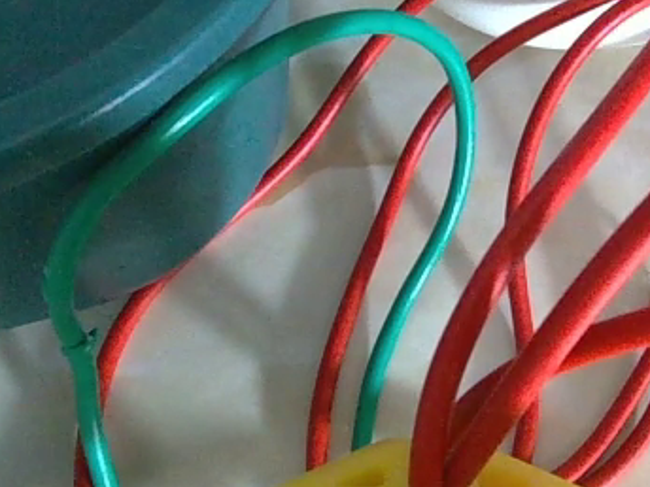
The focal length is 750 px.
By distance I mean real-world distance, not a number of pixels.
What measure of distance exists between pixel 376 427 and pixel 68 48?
89 mm

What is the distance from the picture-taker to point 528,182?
0.128 m

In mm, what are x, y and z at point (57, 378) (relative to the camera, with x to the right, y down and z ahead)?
(-41, 21, 124)

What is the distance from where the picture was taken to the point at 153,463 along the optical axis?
0.118 m

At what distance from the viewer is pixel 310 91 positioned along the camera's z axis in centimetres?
14.2

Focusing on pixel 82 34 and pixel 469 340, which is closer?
pixel 469 340

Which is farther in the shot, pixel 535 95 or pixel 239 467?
pixel 535 95

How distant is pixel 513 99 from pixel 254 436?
0.077 metres

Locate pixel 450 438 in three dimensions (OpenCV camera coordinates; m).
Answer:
(0.012, 0.018, 0.070)

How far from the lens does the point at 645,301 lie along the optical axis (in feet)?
0.403

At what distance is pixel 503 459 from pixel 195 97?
0.172ft

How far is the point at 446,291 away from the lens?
12.6 centimetres

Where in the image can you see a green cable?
(465, 133)

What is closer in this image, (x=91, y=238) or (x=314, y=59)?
(x=91, y=238)

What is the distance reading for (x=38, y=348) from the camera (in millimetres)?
126

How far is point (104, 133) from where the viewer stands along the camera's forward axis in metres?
0.067

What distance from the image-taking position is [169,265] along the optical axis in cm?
11.8
